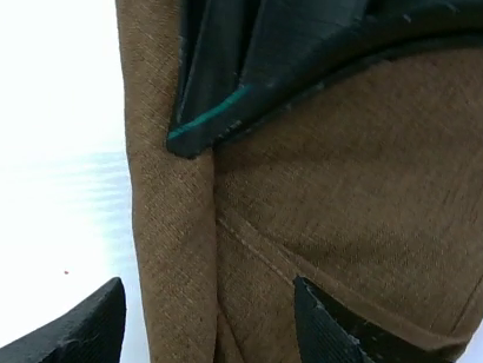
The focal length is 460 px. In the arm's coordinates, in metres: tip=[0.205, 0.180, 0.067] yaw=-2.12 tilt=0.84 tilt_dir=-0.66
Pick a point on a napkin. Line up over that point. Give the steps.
Napkin: pixel (369, 203)
Going straight down, the gripper lands at: (197, 276)
Offset right in the picture ≈ 0.081 m
Offset up in the picture ≈ 0.030 m
Picture right, in the arm's axes = (cos(yaw), sin(yaw)) = (cos(-2.12), sin(-2.12)) = (-0.522, -0.853)
Picture up, in the arm's axes = (-sin(yaw), cos(yaw)) = (0.853, -0.522)
Move = offset right · picture right + offset up · picture up = 0.081 · (-0.522, -0.853) + 0.030 · (0.853, -0.522) = (-0.017, -0.085) m
Goal = tip + move = (0.205, 0.180) + (-0.017, -0.085) = (0.188, 0.095) m
Length of the move = √((-0.017)² + (-0.085)²) = 0.087 m
Already lined up (within 0.02 m)? 0.087 ≥ 0.02, so no
